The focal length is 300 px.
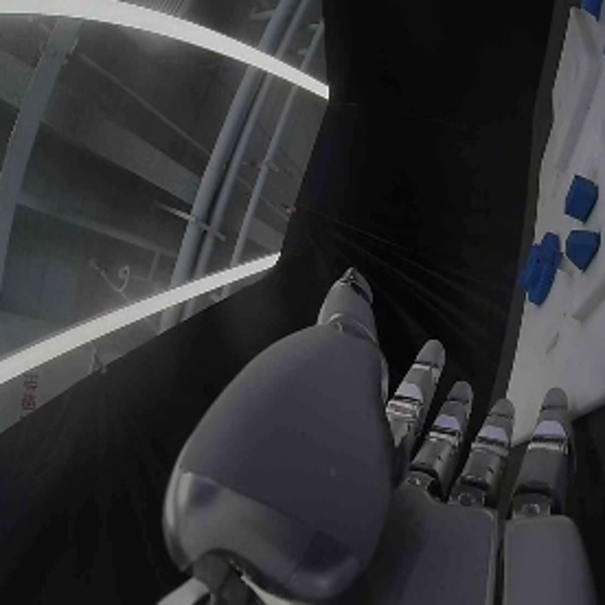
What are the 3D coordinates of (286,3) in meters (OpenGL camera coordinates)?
(-0.202, 2.064, -2.080)

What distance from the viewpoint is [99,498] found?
1.913 ft

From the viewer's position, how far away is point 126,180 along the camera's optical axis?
1985mm

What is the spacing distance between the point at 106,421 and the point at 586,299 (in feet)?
3.35

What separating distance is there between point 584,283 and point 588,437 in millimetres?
66

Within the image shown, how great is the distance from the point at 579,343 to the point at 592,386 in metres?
0.03

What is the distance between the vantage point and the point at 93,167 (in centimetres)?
176.7

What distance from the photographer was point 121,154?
6.124ft

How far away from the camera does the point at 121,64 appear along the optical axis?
5.329 feet

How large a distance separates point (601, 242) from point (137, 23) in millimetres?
1703

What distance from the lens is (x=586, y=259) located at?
109 mm

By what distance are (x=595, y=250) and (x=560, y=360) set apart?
0.200ft

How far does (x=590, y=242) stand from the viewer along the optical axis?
10.3cm

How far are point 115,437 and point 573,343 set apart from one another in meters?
0.96

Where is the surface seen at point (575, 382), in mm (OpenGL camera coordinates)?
(139, -34, -109)

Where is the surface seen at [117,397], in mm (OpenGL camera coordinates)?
(-595, -239, -838)

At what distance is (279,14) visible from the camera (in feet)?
6.87

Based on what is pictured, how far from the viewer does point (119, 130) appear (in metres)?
1.79
